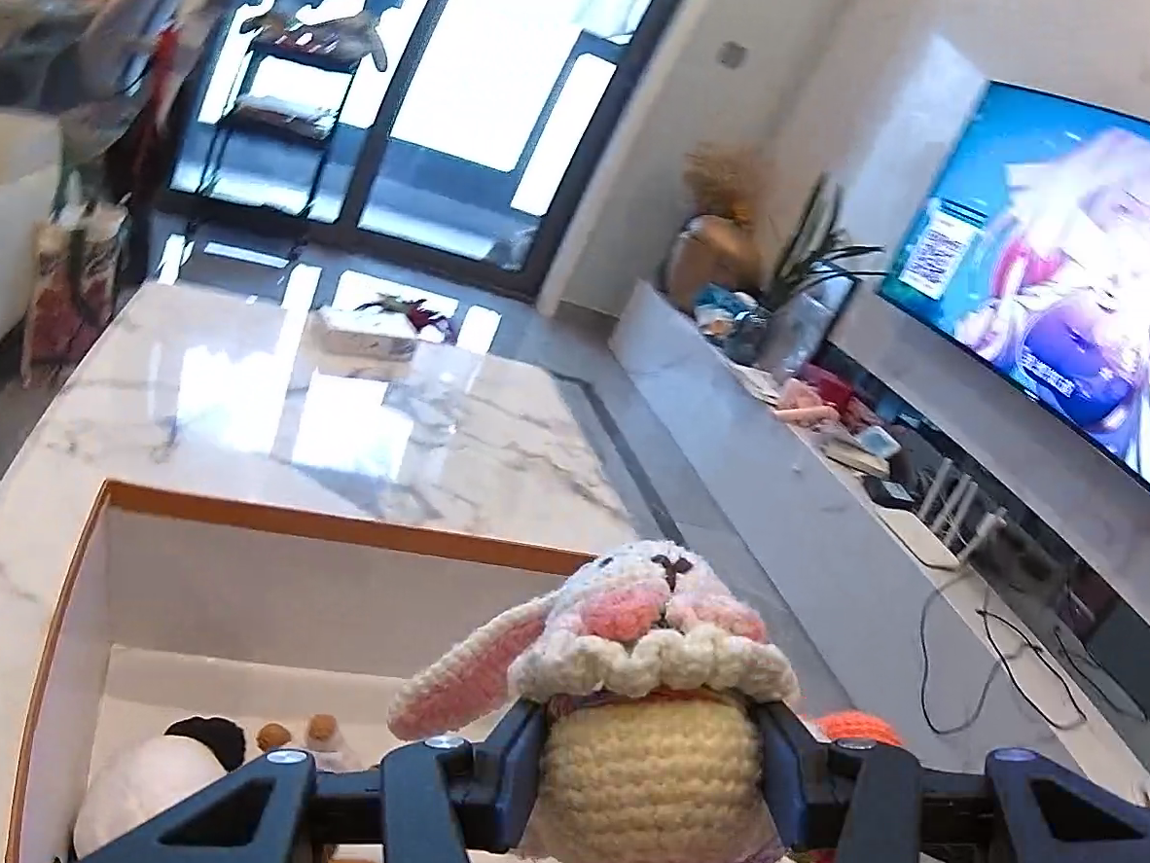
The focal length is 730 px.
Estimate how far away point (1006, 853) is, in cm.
7.2
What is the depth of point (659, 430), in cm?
220.9
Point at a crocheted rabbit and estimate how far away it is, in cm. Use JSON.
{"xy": [642, 655], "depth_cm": 12.4}
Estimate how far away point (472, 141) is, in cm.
246.4
